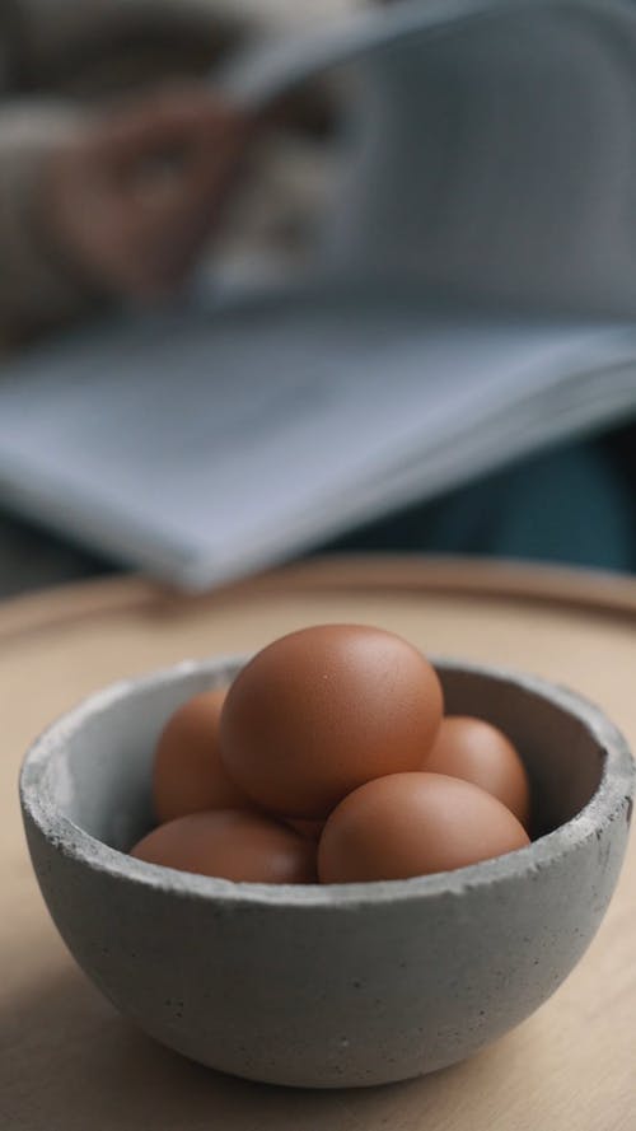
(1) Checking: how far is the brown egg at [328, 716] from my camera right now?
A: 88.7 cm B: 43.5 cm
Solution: B: 43.5 cm
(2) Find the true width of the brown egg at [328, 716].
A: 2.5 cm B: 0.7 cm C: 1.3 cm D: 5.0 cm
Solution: D: 5.0 cm
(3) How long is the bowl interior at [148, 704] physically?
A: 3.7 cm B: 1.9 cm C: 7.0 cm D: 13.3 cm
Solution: D: 13.3 cm
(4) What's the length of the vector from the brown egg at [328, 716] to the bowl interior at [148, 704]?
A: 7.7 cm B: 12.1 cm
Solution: A: 7.7 cm
